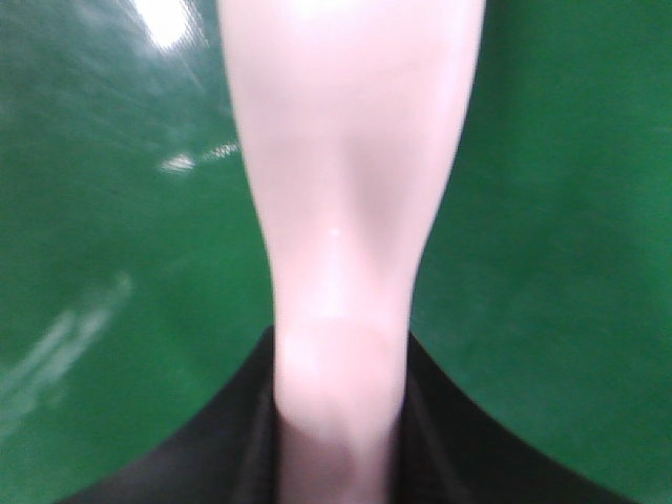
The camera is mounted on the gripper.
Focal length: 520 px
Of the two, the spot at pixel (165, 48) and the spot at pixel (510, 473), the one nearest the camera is the spot at pixel (510, 473).
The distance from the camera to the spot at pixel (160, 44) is 140 millimeters.
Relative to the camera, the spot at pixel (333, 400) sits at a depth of 92 millimeters.
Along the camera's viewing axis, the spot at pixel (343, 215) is 90 millimeters out.
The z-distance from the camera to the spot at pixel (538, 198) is 161 millimeters.
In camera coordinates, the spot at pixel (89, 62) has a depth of 142 millimeters.
